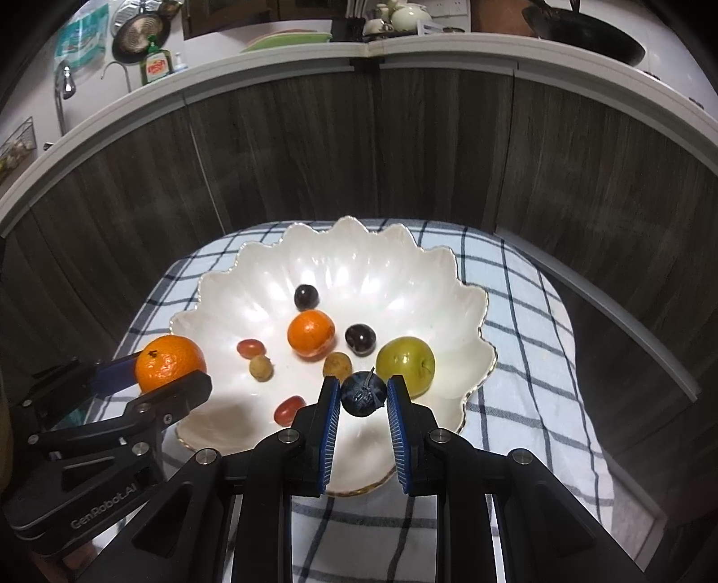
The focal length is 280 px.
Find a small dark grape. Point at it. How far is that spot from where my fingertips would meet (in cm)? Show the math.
Where the fingertips would meet: at (365, 384), depth ≈ 12.9 cm
Small dark grape: at (364, 393), depth ≈ 11.5 cm
Forward = object depth − fingertip depth = 11.5 − 12.9 = -1.4 cm
Right of the fingertips ≈ -0.1 cm
Down from the fingertips ≈ 0.0 cm
Straight-line distance = √(forward² + right² + down²) = √((-1.4)² + (-0.1)² + 0.0²) = 1.4 cm
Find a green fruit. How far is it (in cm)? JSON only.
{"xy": [405, 366], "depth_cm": 19.9}
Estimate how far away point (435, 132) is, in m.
0.490
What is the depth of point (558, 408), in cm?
19.6
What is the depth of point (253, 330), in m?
0.285
